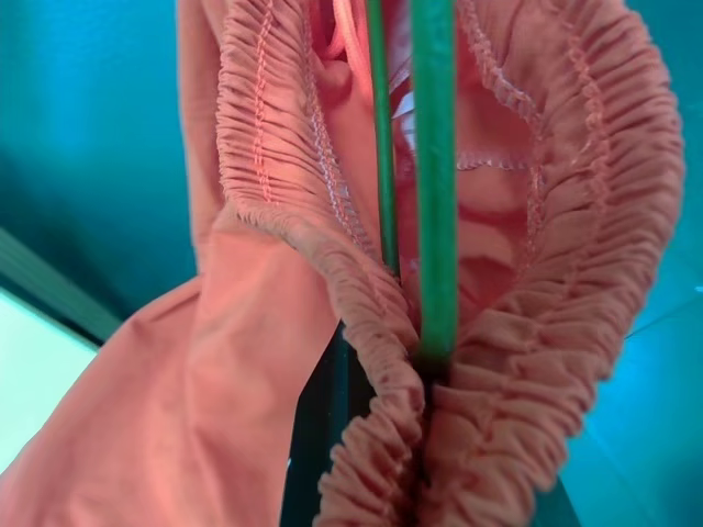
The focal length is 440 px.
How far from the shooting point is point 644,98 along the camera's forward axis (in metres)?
0.069

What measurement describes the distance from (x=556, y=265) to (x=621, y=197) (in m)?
0.015

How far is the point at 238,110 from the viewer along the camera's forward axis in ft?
0.316

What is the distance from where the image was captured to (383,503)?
62mm

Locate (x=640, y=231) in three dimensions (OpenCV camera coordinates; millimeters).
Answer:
(45, -5, 66)

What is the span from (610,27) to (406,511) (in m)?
0.084

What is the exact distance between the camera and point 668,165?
0.066 metres

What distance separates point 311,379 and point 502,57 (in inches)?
2.79

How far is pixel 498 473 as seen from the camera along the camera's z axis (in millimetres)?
63

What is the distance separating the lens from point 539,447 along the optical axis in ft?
0.205

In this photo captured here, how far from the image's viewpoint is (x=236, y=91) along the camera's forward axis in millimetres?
97

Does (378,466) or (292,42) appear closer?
(378,466)

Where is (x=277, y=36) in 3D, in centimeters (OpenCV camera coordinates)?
(-1.7, -5.4, 10.1)

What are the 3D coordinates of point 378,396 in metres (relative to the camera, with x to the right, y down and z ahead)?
(0.005, 0.019, 0.064)

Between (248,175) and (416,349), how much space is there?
54mm

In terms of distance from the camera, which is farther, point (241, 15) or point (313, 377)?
point (241, 15)

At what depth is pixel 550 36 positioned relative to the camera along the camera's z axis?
7.6cm

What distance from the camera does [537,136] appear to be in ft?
0.262

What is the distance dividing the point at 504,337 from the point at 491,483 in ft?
0.069

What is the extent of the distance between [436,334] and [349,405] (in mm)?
17

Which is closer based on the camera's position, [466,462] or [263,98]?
[466,462]
